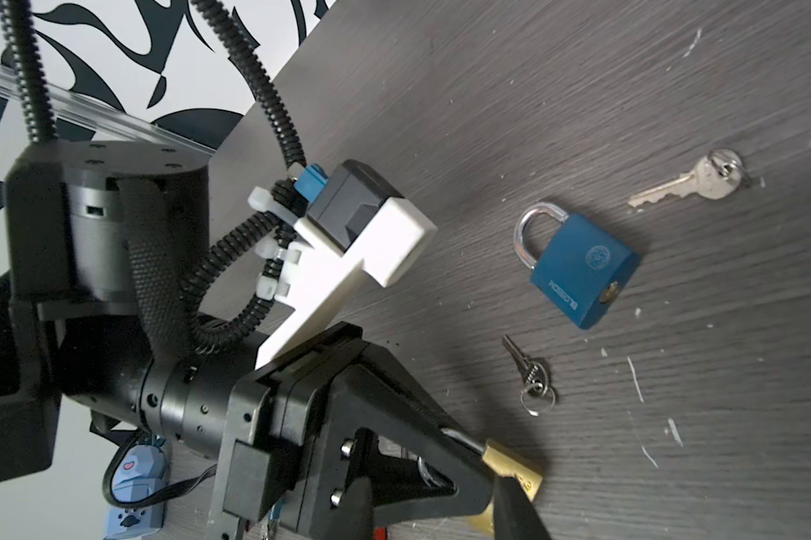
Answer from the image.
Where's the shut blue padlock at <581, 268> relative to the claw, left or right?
right
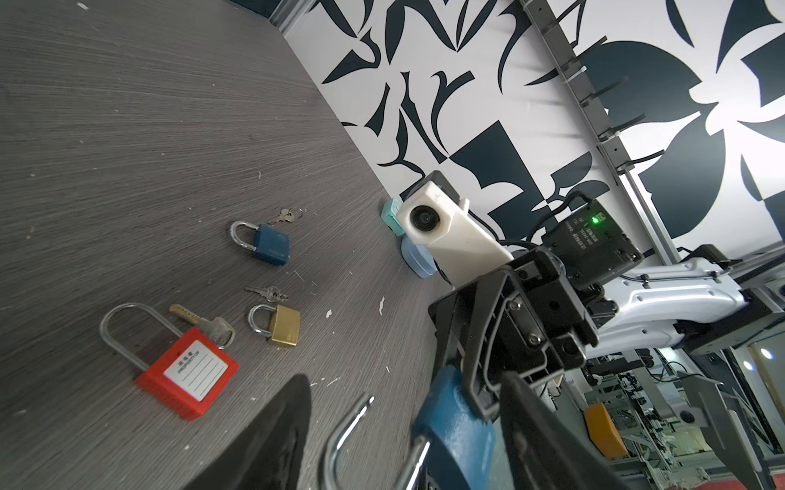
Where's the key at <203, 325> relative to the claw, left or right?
left
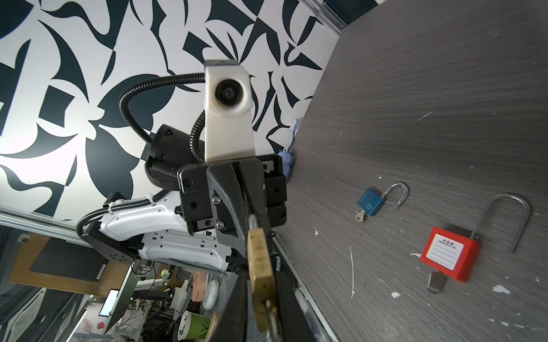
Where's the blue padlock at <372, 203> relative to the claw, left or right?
right
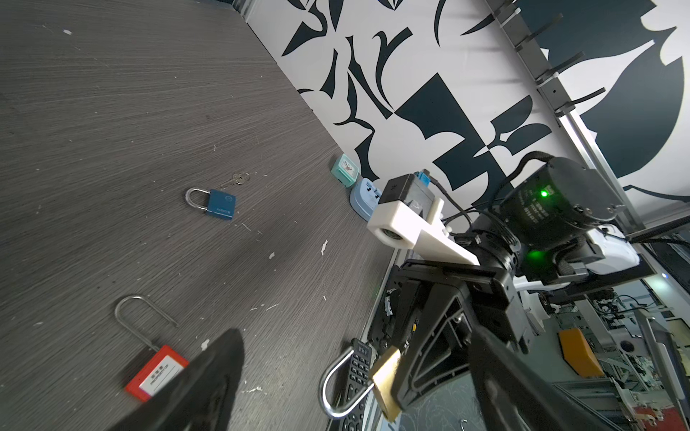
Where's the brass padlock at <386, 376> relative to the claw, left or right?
right
